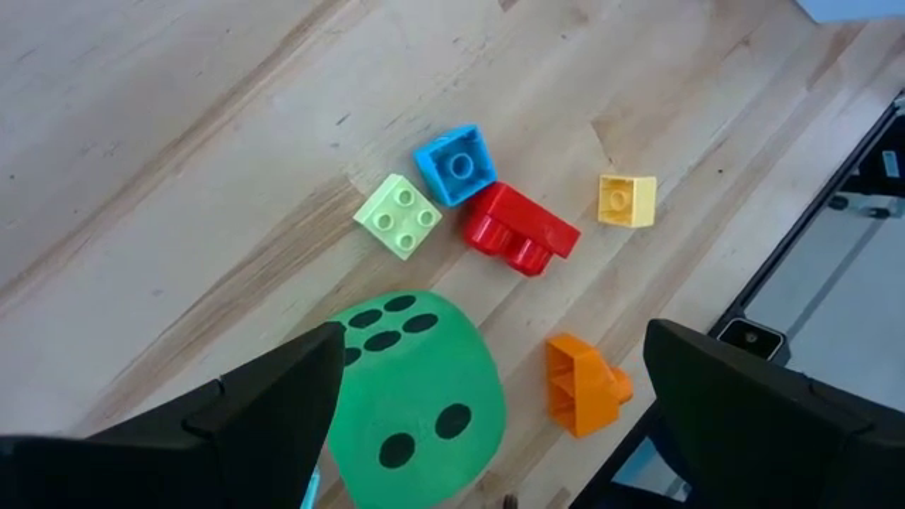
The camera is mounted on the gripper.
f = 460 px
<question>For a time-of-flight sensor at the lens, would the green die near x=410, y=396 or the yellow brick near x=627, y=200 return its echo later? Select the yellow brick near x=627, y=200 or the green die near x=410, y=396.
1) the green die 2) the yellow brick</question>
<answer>2</answer>
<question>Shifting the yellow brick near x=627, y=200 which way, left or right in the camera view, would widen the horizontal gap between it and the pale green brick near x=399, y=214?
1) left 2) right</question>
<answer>2</answer>
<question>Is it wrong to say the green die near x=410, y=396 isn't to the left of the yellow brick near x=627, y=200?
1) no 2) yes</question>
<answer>2</answer>
